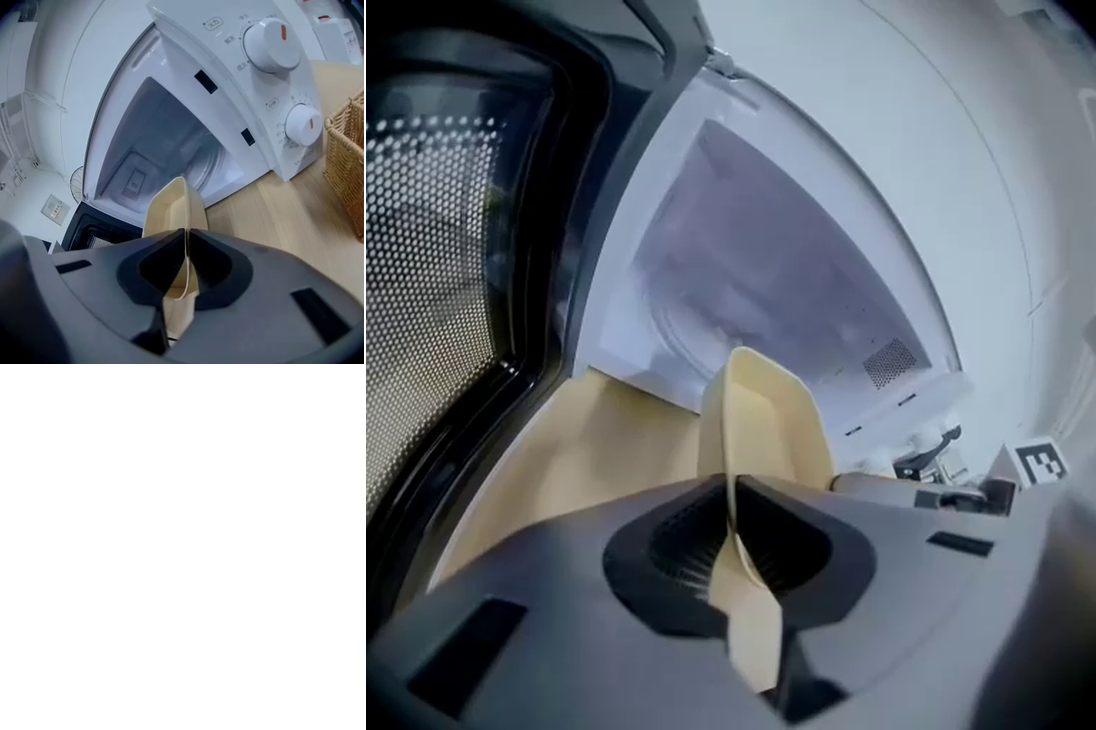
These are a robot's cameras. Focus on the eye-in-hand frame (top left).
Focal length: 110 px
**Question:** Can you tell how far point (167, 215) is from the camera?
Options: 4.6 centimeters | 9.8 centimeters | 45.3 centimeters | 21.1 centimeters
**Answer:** 21.1 centimeters

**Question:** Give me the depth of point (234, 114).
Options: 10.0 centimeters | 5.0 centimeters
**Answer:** 10.0 centimeters

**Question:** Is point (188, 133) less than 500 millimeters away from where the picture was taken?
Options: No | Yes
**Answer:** Yes

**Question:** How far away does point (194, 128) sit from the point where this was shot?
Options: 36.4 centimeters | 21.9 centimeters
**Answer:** 36.4 centimeters

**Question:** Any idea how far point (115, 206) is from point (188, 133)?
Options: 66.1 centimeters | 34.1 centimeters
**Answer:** 34.1 centimeters

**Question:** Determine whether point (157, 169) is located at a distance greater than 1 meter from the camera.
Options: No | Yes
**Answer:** No

